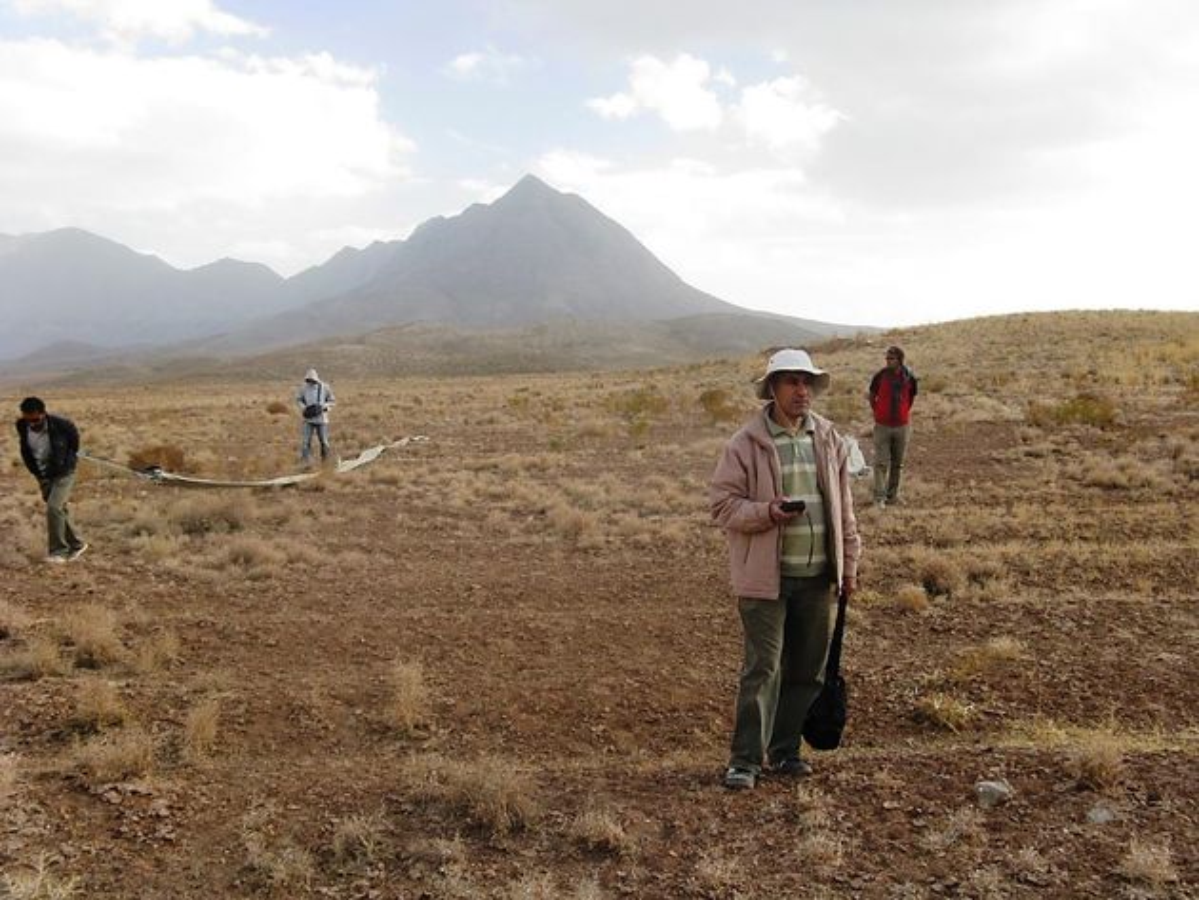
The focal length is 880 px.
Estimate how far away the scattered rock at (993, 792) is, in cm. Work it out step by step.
Opposite edges: (974, 793), (1013, 793)
Real size ≈ 19.2 cm
Apparent size = 1013 - 974 = 39 px
Distance = focal length × real size / apparent size = 880 × 19.2 / 39 = 433.2 cm
